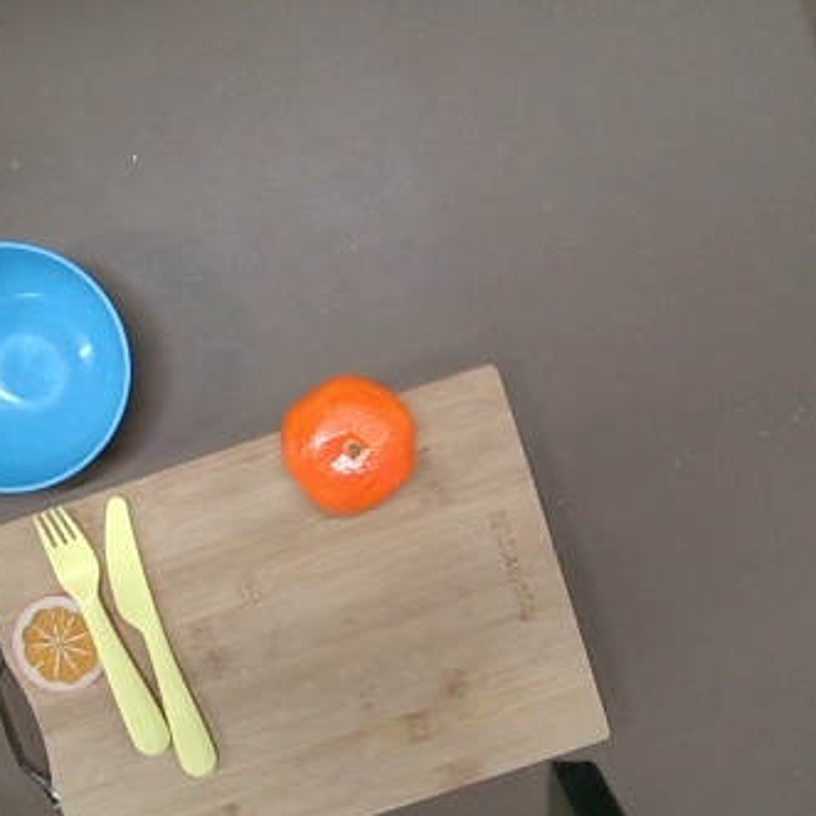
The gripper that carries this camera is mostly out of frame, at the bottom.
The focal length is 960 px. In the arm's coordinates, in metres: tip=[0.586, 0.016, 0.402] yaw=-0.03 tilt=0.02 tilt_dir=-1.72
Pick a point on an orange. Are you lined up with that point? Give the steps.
Orange: pixel (351, 437)
Where the gripper would land: (311, 472)
Gap right in the picture: about 0.020 m
Gap up in the picture: about 0.019 m
Picture right, in the arm's axes = (cos(yaw), sin(yaw)) = (cos(-0.03), sin(-0.03)) = (1.000, -0.030)
Picture up, in the arm's axes = (-sin(yaw), cos(yaw)) = (0.030, 1.000)
Move = gap right * picture right + gap up * picture up = 0.020 * (1.000, -0.030) + 0.019 * (0.030, 1.000) = (0.021, 0.018) m
Goal = tip + move = (0.586, 0.016) + (0.021, 0.018) = (0.607, 0.034) m
Length of the move = sqrt(0.021^2 + 0.018^2) = 0.028 m
Lined up (within 0.02 m)? 0.028 >= 0.02, so no
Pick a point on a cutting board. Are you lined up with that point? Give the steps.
Cutting board: pixel (383, 659)
Where the gripper would land: (311, 472)
Gap right in the picture: about 0.039 m
Gap up in the picture: about -0.121 m
Picture right, in the arm's axes = (cos(yaw), sin(yaw)) = (cos(-0.03), sin(-0.03)) = (1.000, -0.030)
Picture up, in the arm's axes = (-sin(yaw), cos(yaw)) = (0.030, 1.000)
Move = gap right * picture right + gap up * picture up = 0.039 * (1.000, -0.030) + (-0.121) * (0.030, 1.000) = (0.035, -0.122) m
Goal = tip + move = (0.586, 0.016) + (0.035, -0.122) = (0.621, -0.106) m
Length of the move = sqrt(0.035^2 + (-0.122)^2) = 0.127 m
Lined up (within 0.02 m)? 0.127 >= 0.02, so no
